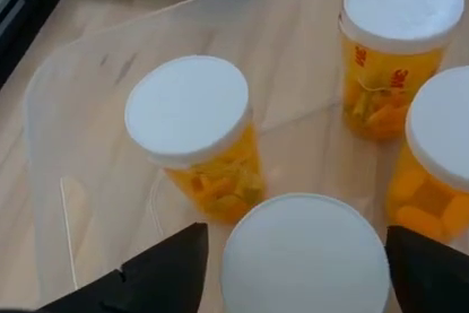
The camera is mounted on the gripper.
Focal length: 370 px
Q: Before I do anything, I need to know how wide the round white cap at 187,104 is. Give it in cm.
A: I'd say 4.2 cm.
Q: Guess how far the round white cap at 187,104 is from the lens. Give it in cm.
A: About 12.3 cm from the camera.
